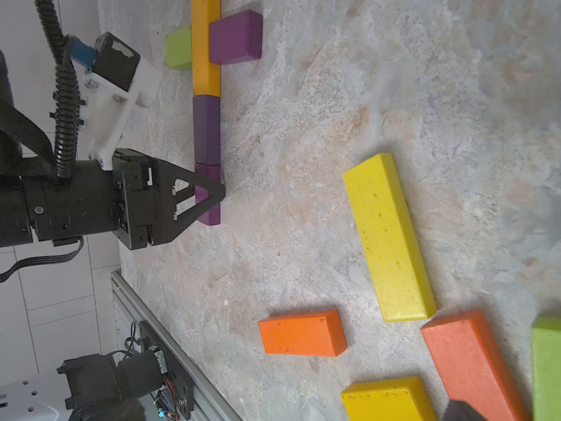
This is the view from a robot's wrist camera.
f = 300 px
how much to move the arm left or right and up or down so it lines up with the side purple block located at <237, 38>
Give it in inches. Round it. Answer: left 2 / up 4
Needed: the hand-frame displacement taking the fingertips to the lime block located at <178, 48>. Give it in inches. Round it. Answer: left 5 / up 4 / forward 12
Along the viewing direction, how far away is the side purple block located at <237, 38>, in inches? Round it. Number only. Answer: 10
